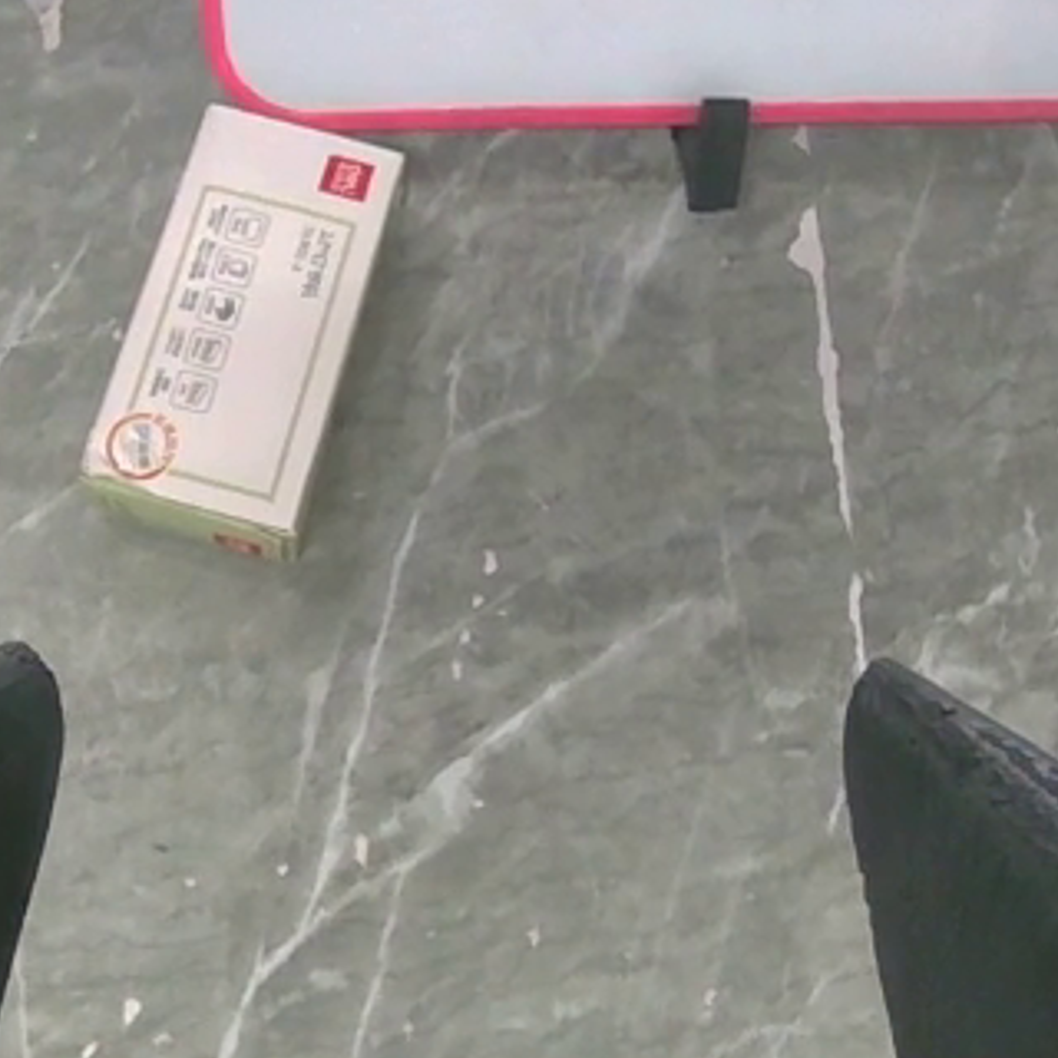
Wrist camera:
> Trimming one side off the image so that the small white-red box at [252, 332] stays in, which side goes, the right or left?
Right
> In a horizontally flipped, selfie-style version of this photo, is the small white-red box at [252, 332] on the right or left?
Right
